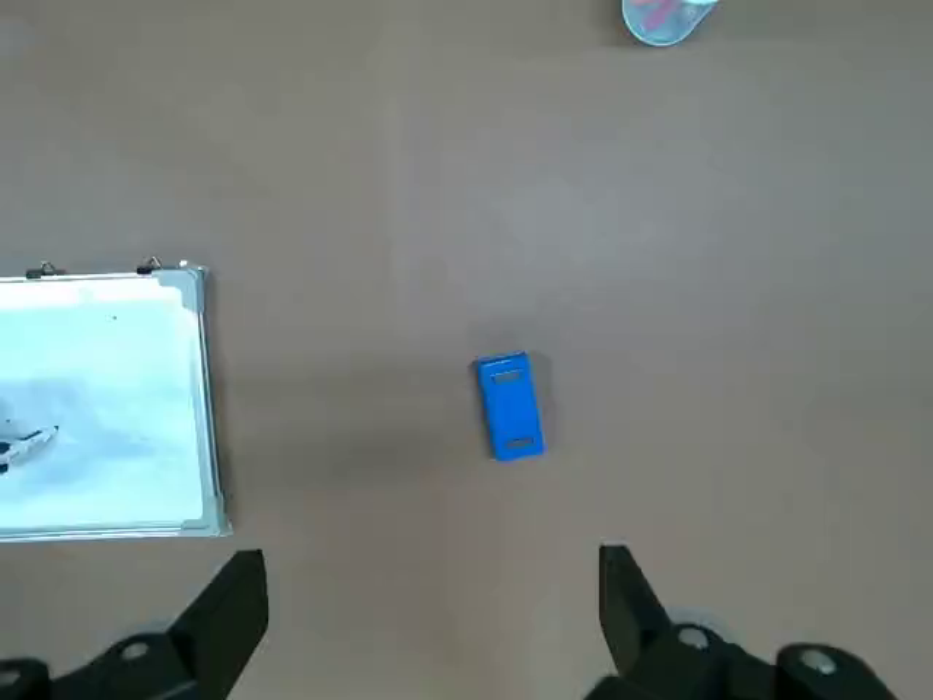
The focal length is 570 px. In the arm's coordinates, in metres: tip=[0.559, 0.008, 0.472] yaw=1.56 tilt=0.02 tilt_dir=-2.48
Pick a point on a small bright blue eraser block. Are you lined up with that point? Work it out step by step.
Small bright blue eraser block: at (506, 382)
Going straight down, the gripper lands at: (467, 360)
Error right in the image ≈ 0.040 m
Error up in the image ≈ -0.021 m
Image right, in the arm's axes = (cos(yaw), sin(yaw)) = (cos(1.56), sin(1.56)) = (0.011, 1.000)
Image up, in the arm's axes = (-sin(yaw), cos(yaw)) = (-1.000, 0.011)
Move = error right * image right + error up * image up = 0.040 * (0.011, 1.000) + (-0.021) * (-1.000, 0.011) = (0.021, 0.040) m
New position = tip + move = (0.559, 0.008) + (0.021, 0.040) = (0.580, 0.048) m
Distance to move = sqrt(0.021^2 + 0.040^2) = 0.045 m
Lined up (within 0.02 m)? 0.045 >= 0.02, so no
